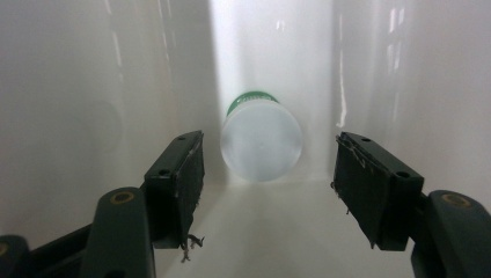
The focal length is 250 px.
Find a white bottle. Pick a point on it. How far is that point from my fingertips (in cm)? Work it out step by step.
Where the fingertips would meet: pixel (265, 153), depth ≈ 11.2 cm
White bottle: pixel (261, 131), depth ≈ 11.9 cm
Forward = object depth − fingertip depth = 11.9 − 11.2 = 0.7 cm
Right of the fingertips ≈ -0.1 cm
Down from the fingertips ≈ -1.0 cm
Straight-line distance = √(forward² + right² + down²) = √(0.7² + (-0.1)² + (-1.0)²) = 1.2 cm
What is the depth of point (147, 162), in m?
0.188
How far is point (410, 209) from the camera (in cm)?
7.5
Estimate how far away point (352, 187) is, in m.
0.095
